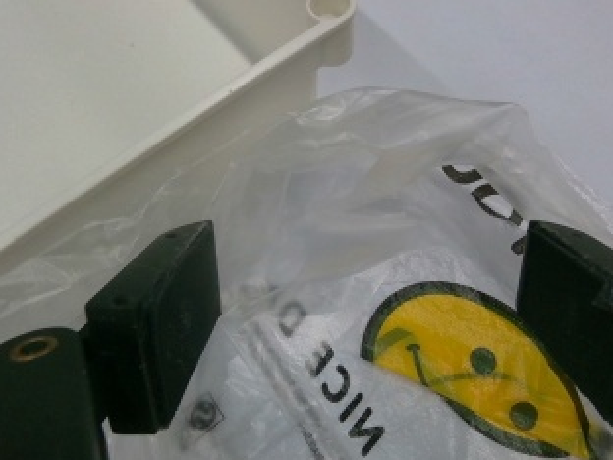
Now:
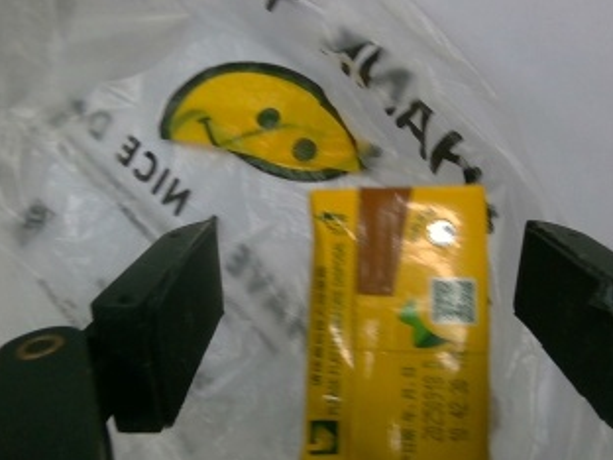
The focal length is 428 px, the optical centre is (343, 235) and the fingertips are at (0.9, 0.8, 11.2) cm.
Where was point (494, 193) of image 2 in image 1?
out of view
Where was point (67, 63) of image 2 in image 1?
[281, 254]
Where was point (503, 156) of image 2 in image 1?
out of view
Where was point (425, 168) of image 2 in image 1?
out of view
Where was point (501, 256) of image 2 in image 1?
out of view
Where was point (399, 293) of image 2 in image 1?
out of view
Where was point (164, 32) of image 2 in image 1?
[386, 237]
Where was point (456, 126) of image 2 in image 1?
out of view
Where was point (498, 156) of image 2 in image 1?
out of view
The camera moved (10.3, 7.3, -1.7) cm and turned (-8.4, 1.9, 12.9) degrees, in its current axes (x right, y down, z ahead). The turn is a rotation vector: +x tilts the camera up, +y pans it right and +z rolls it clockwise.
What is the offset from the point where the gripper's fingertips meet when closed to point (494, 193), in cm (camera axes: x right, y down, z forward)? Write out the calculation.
In image 1: out of view, so can't triangulate
Estimated depth ≈ 17.2 cm
Right of the camera = (x − centre x) × depth ÷ focal length = (494 − 343) × 17.2 ÷ 428 = 6.1 cm
Down from the camera = (y − centre y) × depth ÷ focal length = (193 − 235) × 17.2 ÷ 428 = -1.7 cm
Offset = (right, down, depth) − fingertips = (6.1, -1.7, 17.2) − (0.9, 0.8, 11.2) = (5.2, -2.5, 6.0) cm
If I closed now, would that point be between the fingertips? no
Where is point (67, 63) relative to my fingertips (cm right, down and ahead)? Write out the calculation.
In image 1: (281, 254)
Lens distortion: small
Without the rotation = (281, 254) rotated by (8.4, -1.9, -12.9) degrees = (265, 207)
Parallax in x = 265 − 67 = 198 px
Pixels from centre = 265 − 343 = -78 px
Depth = (focal length × move right − pixels from centre × move ahead) ÷ parallax = (428 × 10.3 − (-78) × (-1.7)) ÷ 198 = (4408.4 − 132.6) ÷ 198 = 4275.8 ÷ 198 = 21.6 cm
Right of the camera ≈ -14.1 cm
Down from the camera ≈ -8.7 cm
Offset = (right, down, depth) − fingertips = (-14.1, -8.7, 21.6) − (0.9, 0.8, 11.2) = (-15.0, -9.5, 10.4) cm
If I closed now, would that point be between the fingertips? no
